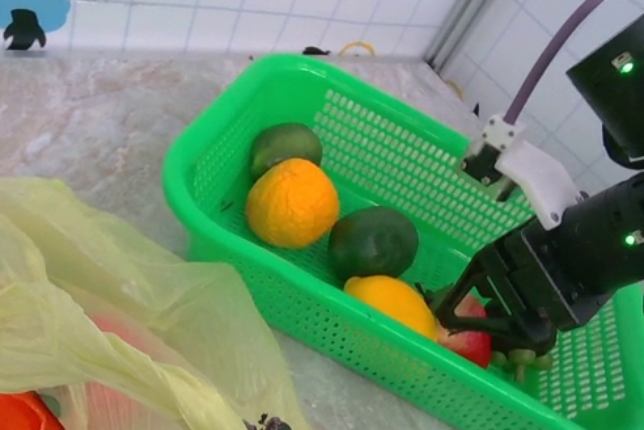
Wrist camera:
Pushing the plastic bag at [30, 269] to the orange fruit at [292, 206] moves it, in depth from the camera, farther
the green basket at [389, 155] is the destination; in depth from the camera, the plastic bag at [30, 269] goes farther
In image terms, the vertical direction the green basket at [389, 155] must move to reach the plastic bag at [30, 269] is down.
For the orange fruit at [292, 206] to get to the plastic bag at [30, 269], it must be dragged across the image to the left.
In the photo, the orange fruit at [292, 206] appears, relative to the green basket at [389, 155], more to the left.
